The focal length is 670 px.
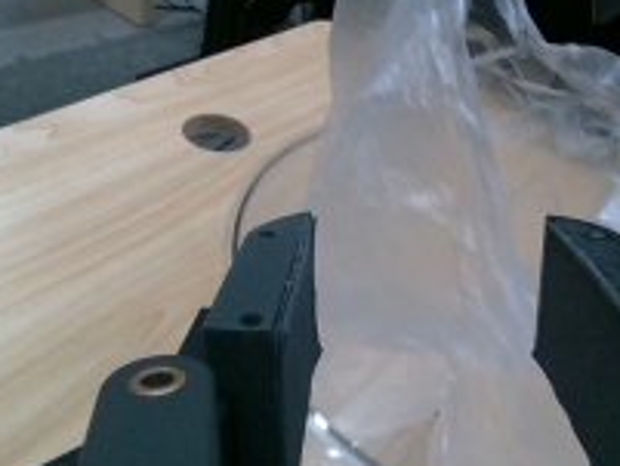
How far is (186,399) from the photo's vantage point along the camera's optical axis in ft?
0.222

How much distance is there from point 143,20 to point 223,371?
211.0cm

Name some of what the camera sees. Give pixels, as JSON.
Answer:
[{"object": "bag", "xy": [411, 171]}]

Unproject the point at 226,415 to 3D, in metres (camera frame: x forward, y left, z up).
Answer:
(0.076, 0.009, -0.020)

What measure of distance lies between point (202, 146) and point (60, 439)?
239 millimetres

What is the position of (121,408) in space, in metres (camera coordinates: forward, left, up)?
(0.067, 0.018, -0.017)

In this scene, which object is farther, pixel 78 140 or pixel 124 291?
pixel 78 140

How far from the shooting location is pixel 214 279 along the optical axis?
1.258 feet

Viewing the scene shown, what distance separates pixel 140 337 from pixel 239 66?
0.997 ft

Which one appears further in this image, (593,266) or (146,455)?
(593,266)

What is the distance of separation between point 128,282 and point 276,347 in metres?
0.311

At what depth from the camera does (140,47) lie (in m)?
1.921

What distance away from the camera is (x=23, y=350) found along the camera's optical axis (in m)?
0.327

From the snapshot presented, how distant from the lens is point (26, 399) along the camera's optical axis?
30.8 cm

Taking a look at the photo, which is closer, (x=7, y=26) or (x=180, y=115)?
(x=180, y=115)

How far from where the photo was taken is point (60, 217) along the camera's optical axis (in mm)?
400

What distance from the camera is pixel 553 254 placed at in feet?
0.328

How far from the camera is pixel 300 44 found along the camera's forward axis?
0.628m
